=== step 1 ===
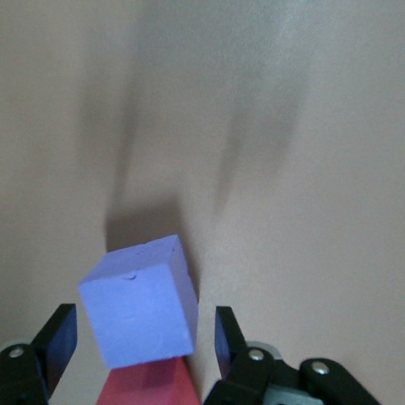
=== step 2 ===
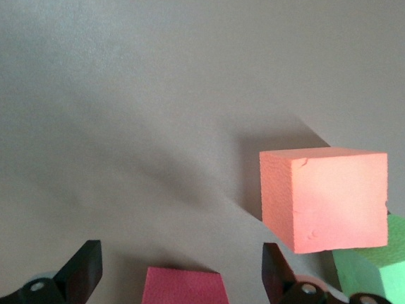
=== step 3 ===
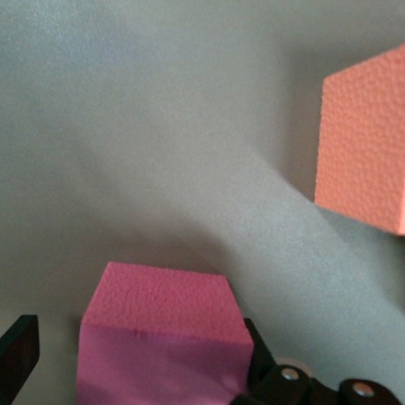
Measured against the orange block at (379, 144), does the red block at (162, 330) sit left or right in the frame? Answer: Left
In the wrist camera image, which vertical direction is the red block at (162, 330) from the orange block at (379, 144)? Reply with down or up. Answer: Down
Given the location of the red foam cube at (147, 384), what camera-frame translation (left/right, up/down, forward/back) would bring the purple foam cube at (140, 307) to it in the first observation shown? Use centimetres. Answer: 0.1 centimeters right, 7.0 centimeters down, 4.4 centimeters forward
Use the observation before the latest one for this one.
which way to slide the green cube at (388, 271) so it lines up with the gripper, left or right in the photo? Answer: Left
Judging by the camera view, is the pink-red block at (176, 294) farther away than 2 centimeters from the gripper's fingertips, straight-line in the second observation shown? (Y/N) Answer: Y
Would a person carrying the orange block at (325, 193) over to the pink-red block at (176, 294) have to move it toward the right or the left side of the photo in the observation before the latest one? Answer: Left
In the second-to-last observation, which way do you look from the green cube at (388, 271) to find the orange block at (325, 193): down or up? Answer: Up
